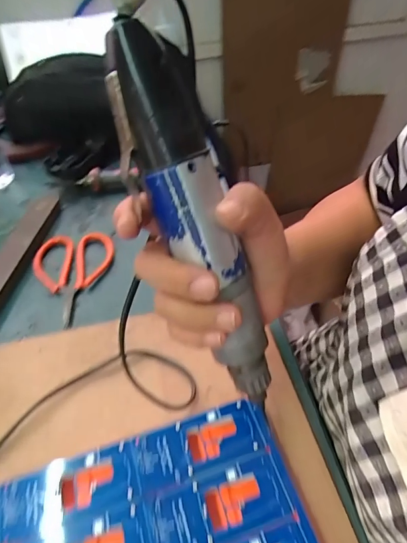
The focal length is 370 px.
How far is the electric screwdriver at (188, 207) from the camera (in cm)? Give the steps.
Opposite edges: (132, 17), (239, 391)
Real span parallel to the image plane ~ 21.7 cm
Apparent span = sqrt((239 - 132)**2 + (391 - 17)**2) = 389 px
Depth = focal length * real span / apparent span = 370 * 21.7 / 389 = 20.6 cm
